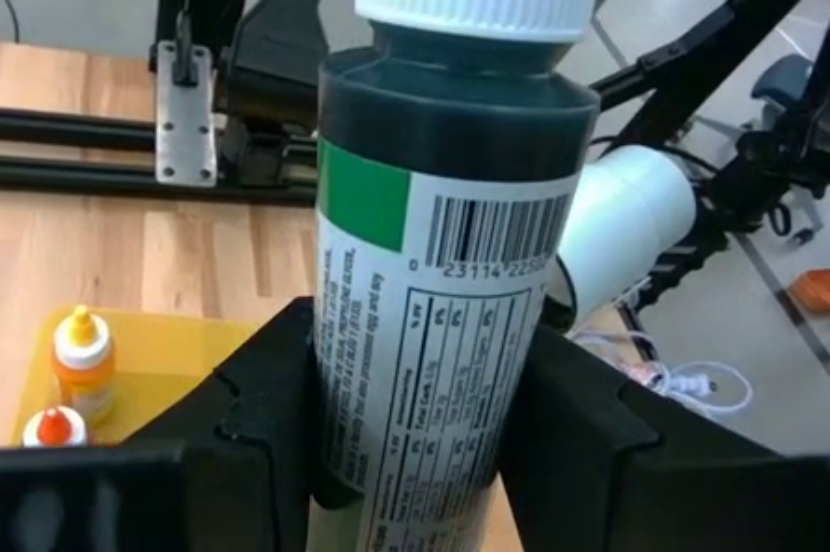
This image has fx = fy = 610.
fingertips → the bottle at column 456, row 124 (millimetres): 58
